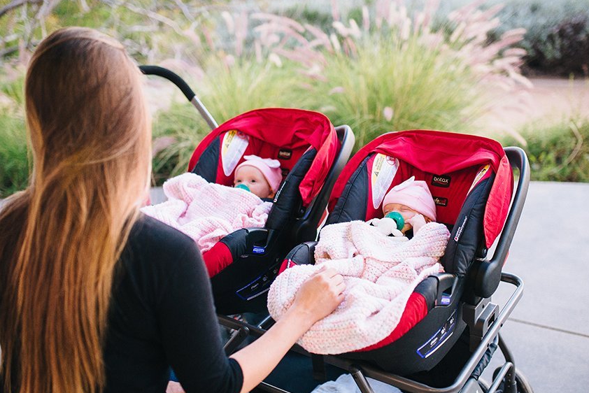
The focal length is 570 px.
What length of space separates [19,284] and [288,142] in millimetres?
1793

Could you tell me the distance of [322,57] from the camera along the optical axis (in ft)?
14.6

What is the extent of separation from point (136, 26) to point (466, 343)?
5171 millimetres

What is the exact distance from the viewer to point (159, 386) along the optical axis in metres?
1.31

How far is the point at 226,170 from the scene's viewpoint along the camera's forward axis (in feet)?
9.43

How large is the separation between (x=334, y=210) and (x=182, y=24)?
599 cm

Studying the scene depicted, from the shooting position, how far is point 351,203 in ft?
7.45

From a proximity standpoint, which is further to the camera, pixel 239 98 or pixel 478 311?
pixel 239 98

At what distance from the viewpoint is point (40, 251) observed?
44.9 inches

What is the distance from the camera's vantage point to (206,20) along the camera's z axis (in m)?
8.12

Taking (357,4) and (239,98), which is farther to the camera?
(357,4)

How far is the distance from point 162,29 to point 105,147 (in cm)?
695

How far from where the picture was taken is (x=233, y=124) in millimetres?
2919

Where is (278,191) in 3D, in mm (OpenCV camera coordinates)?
(-69, -22, 2416)

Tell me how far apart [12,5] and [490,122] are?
4154 millimetres

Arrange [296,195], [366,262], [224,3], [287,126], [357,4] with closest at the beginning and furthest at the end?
[366,262], [296,195], [287,126], [224,3], [357,4]

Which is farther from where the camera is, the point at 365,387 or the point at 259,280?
the point at 259,280

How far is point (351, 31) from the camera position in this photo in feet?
13.6

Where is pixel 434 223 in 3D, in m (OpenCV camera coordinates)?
(0.51, 0.10, 2.06)

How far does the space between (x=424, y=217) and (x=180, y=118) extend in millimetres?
3512

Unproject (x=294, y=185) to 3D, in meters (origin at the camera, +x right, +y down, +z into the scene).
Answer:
(0.00, -0.05, 2.40)

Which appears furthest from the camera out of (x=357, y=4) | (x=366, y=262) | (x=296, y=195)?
(x=357, y=4)

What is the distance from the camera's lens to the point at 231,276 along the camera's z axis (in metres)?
2.14
